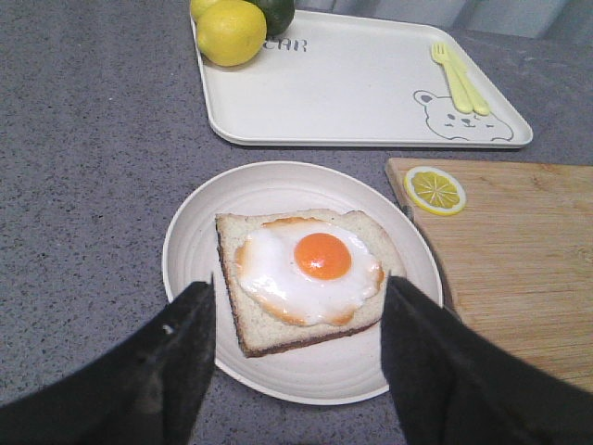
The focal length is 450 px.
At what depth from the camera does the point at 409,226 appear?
0.366 m

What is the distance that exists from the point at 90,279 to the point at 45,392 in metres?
0.254

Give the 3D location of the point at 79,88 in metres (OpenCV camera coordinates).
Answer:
(-0.204, -0.106, 0.429)

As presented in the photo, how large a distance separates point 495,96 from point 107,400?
61.5cm

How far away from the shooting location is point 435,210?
40.1 cm

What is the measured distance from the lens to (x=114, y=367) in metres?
0.076

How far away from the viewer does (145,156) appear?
0.390 m

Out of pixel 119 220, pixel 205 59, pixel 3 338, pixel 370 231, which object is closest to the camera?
pixel 3 338

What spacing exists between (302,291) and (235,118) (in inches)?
8.40

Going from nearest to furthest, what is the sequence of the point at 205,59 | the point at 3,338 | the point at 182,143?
the point at 3,338 < the point at 182,143 < the point at 205,59

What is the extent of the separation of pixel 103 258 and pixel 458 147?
0.376 meters

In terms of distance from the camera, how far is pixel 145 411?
0.244 ft

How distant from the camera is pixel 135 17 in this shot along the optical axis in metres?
0.538

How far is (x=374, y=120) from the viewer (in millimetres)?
507

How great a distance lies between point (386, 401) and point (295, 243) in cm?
12.0

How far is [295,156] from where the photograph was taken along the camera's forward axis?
1.429ft

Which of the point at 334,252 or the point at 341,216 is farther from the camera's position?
the point at 341,216

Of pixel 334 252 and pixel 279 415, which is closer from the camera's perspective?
pixel 279 415

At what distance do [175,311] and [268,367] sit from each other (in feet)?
0.680

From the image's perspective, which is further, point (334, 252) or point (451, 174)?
point (451, 174)

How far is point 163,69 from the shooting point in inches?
18.84

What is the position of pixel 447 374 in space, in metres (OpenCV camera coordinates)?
(0.026, 0.030, 0.080)

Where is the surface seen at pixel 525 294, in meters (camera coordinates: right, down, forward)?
(0.181, 0.073, 0.362)
